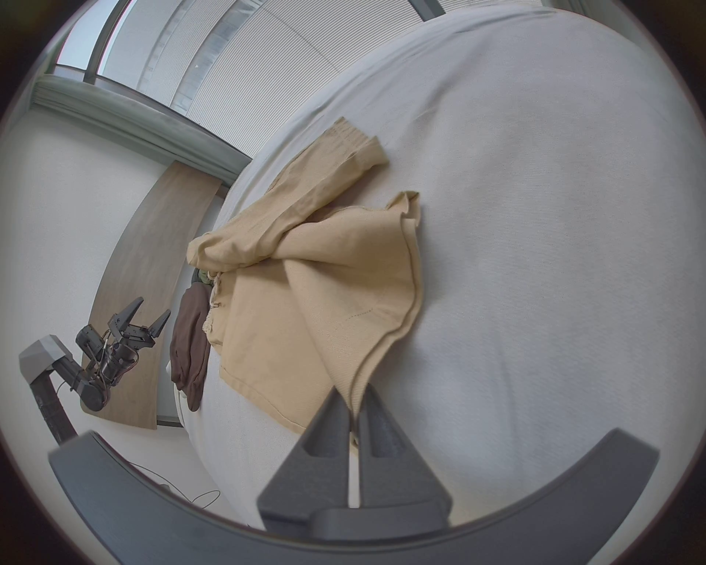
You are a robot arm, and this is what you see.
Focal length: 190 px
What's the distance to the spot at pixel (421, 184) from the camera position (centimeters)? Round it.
I'd say 12 cm.
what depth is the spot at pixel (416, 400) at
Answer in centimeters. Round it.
8 cm or so.
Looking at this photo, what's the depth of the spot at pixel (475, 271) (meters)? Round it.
Roughly 0.08 m.
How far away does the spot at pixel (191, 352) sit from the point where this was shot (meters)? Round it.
Roughly 0.37 m from the viewpoint.
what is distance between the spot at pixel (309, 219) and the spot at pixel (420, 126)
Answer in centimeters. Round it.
Approximately 13 cm.
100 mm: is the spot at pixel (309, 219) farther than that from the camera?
yes
